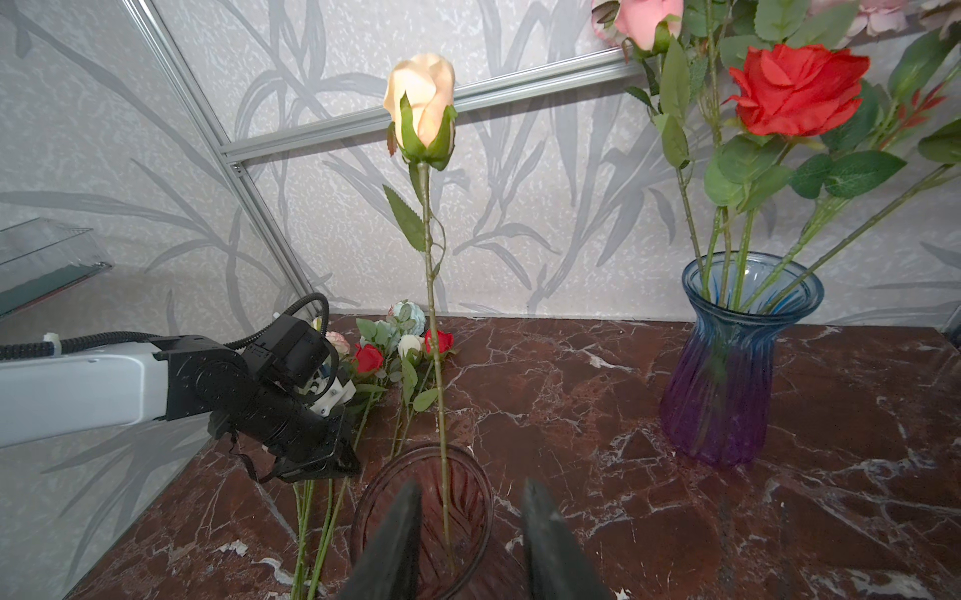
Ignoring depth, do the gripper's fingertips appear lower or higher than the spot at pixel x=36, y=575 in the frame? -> Higher.
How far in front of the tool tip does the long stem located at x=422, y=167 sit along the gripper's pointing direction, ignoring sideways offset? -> 6.8 in.
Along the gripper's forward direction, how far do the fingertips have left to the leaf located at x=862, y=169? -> 8.2 in.
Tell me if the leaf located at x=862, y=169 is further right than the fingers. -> Yes.
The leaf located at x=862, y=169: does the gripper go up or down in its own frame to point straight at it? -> Up.
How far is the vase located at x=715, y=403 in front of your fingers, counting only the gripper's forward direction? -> 8.3 in.
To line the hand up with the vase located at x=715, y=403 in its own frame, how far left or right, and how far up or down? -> Right by 10.5 in / down by 6.5 in.
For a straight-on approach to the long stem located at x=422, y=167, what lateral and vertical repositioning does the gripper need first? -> Left by 1.1 in / up by 2.4 in.
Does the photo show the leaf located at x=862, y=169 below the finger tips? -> No.
